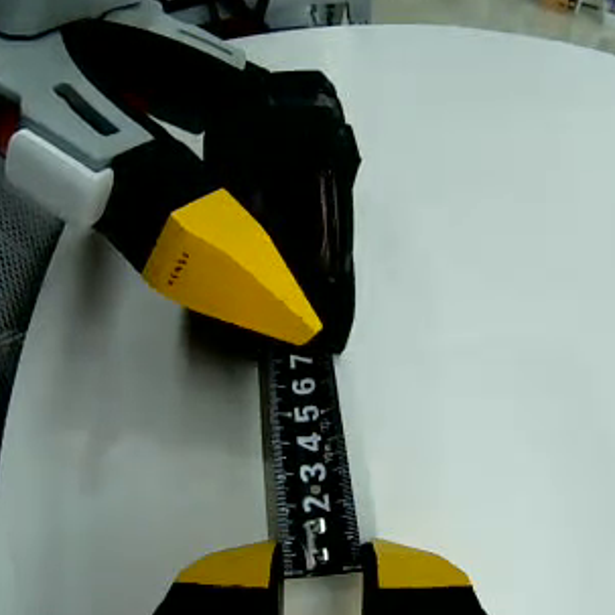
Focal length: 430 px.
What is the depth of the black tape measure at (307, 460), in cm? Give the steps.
Actual size ≈ 2.2 cm
Opposite edges: (269, 466), (345, 455)
Size in the image = √((345 - 269)² + (466 - 455)²) = 77 px
Distance from the camera = focal length × actual size / size in the image = 430 × 2.2 / 77 = 12.3 cm
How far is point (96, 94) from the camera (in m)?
0.105
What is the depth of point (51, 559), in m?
0.122
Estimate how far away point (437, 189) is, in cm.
21.1
